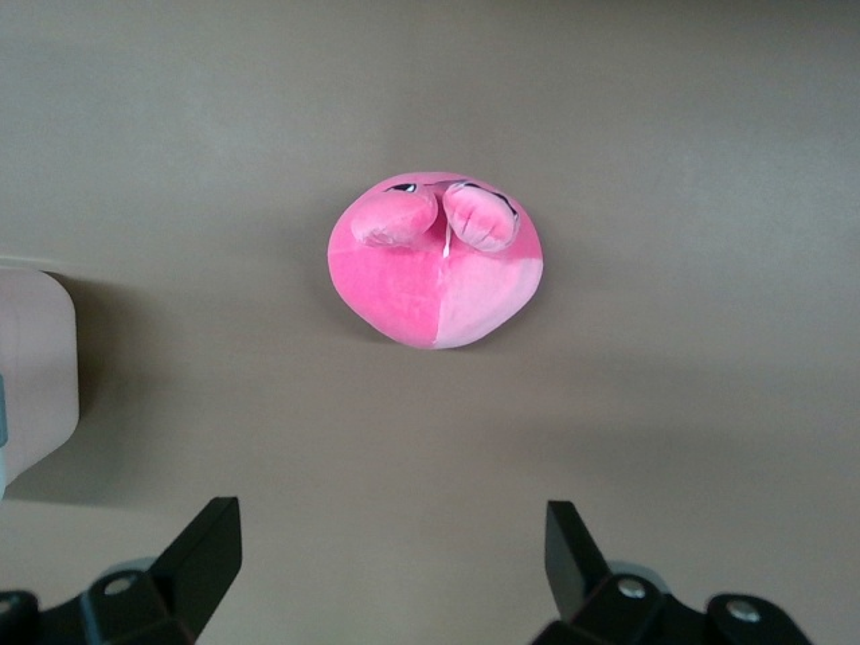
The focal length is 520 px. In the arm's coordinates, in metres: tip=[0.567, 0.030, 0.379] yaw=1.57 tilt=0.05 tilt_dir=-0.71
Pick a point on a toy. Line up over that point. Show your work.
Toy: at (437, 258)
Going straight down, the gripper lands at: (427, 346)
Offset right in the image ≈ 0.010 m
Offset up in the image ≈ 0.074 m
Image right, in the arm's axes = (cos(yaw), sin(yaw)) = (cos(1.57), sin(1.57)) = (0.001, 1.000)
Image up, in the arm's axes = (-sin(yaw), cos(yaw)) = (-1.000, 0.001)
Move = offset right × image right + offset up × image up = 0.010 × (0.001, 1.000) + 0.074 × (-1.000, 0.001) = (-0.074, 0.010) m
Goal = tip + move = (0.567, 0.030) + (-0.074, 0.010) = (0.493, 0.040) m
Distance to move = √((-0.074)² + 0.010²) = 0.075 m
Lined up before moving (within 0.02 m)? 0.075 ≥ 0.02, so no
